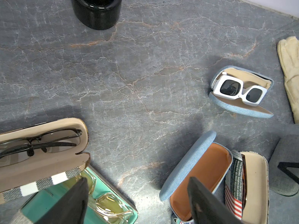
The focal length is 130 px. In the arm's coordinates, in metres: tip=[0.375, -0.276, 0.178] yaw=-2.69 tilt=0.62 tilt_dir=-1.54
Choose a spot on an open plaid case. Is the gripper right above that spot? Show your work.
Open plaid case: pixel (33, 167)
Spot straight below the gripper: (111, 148)
Error right in the picture ≈ -0.121 m
Error up in the picture ≈ -0.019 m
Picture right, in the arm's axes = (cos(yaw), sin(yaw)) = (cos(-2.69), sin(-2.69)) = (-0.900, -0.436)
Picture up, in the arm's axes = (-sin(yaw), cos(yaw)) = (0.436, -0.900)
Move = error right × picture right + error up × picture up = -0.121 × (-0.900, -0.436) + (-0.019) × (0.436, -0.900) = (0.101, 0.070) m
New position = tip + move = (0.375, -0.276) + (0.101, 0.070) = (0.476, -0.206) m
Distance to move = √(0.101² + 0.070²) = 0.123 m
Lined up (within 0.02 m)? 0.123 ≥ 0.02, so no
